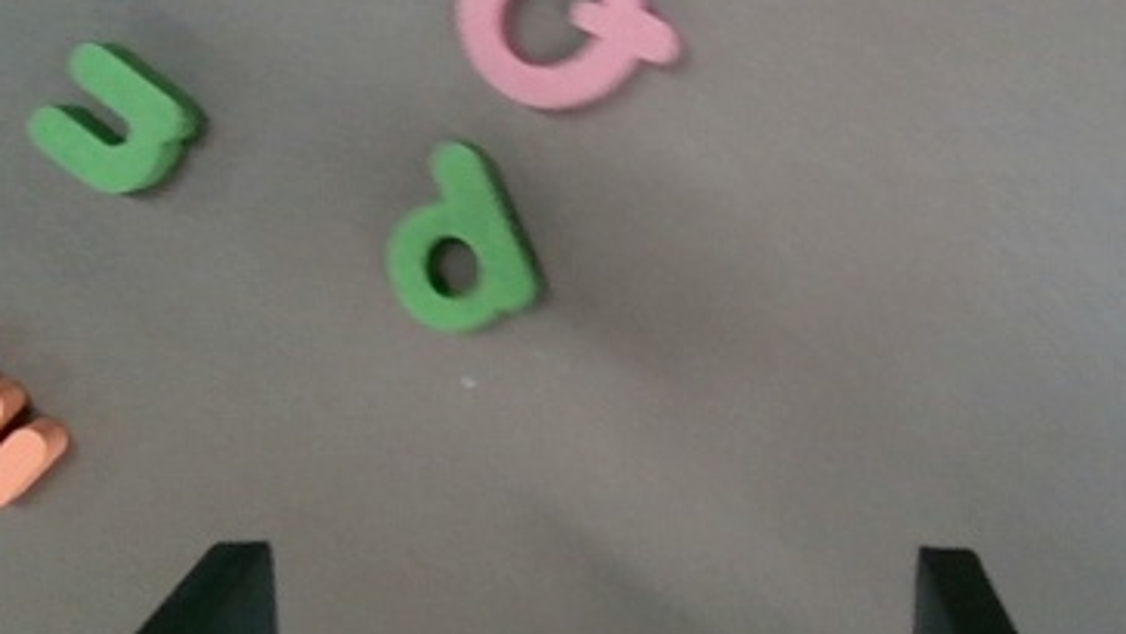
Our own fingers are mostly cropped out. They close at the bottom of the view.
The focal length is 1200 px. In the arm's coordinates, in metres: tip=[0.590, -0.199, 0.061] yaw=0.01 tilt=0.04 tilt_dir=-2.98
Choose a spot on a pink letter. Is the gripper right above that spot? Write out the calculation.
Pink letter: pixel (629, 35)
Going straight down, the gripper lands at: (628, 463)
Gap right in the picture ≈ 0.003 m
Gap up in the picture ≈ 0.081 m
Picture right, in the arm's axes = (cos(yaw), sin(yaw)) = (cos(0.01), sin(0.01)) = (1.000, 0.010)
Picture up, in the arm's axes = (-sin(yaw), cos(yaw)) = (-0.010, 1.000)
Move = gap right × picture right + gap up × picture up = 0.003 × (1.000, 0.010) + 0.081 × (-0.010, 1.000) = (0.002, 0.081) m
Target = tip + move = (0.590, -0.199) + (0.002, 0.081) = (0.592, -0.118) m
Length of the move = √(0.002² + 0.081²) = 0.081 m
Lined up (within 0.02 m)? 0.081 ≥ 0.02, so no
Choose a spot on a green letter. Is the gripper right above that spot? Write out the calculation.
Green letter: pixel (468, 218)
Going straight down, the gripper lands at: (628, 463)
Gap right in the picture ≈ -0.027 m
Gap up in the picture ≈ 0.048 m
Picture right, in the arm's axes = (cos(yaw), sin(yaw)) = (cos(0.01), sin(0.01)) = (1.000, 0.010)
Picture up, in the arm's axes = (-sin(yaw), cos(yaw)) = (-0.010, 1.000)
Move = gap right × picture right + gap up × picture up = -0.027 × (1.000, 0.010) + 0.048 × (-0.010, 1.000) = (-0.027, 0.048) m
Target = tip + move = (0.590, -0.199) + (-0.027, 0.048) = (0.563, -0.151) m
Length of the move = √((-0.027)² + 0.048²) = 0.055 m
Lined up (within 0.02 m)? 0.055 ≥ 0.02, so no
